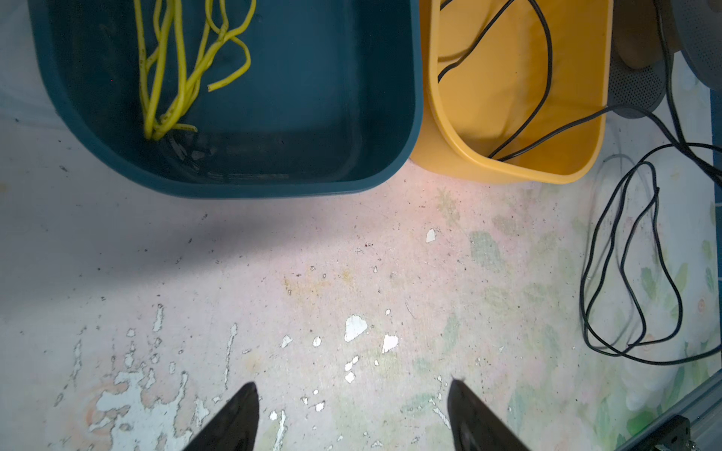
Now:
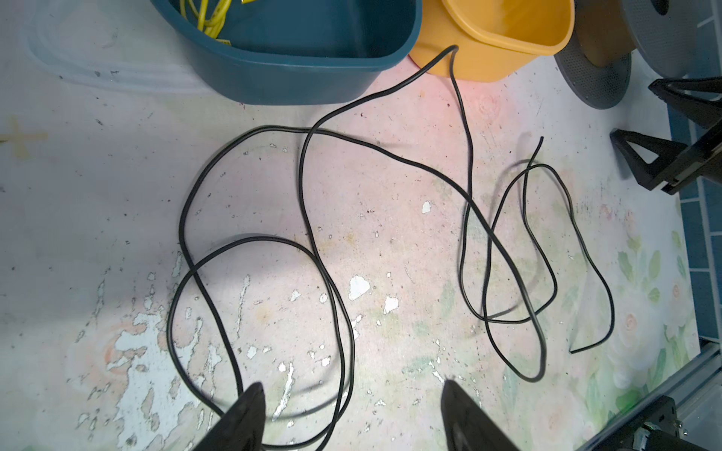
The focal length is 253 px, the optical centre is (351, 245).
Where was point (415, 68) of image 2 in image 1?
hidden
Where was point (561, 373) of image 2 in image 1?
[570, 399]
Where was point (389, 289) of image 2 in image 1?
[388, 327]
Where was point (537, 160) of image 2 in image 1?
hidden
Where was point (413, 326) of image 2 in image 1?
[413, 363]
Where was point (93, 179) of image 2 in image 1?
[61, 233]
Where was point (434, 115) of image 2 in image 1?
hidden
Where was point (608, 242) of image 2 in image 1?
[631, 259]
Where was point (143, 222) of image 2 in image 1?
[119, 275]
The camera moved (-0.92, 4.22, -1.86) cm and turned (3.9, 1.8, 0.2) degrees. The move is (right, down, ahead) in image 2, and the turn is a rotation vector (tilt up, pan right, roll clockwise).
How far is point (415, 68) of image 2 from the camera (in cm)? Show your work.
Match in image 1: hidden, so can't triangulate
Depth: about 25.0 cm
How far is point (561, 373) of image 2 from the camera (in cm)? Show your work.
Match in image 1: (570, 399)
Lens distortion: small, but non-square pixels can throw off triangulation
Depth: about 31.1 cm
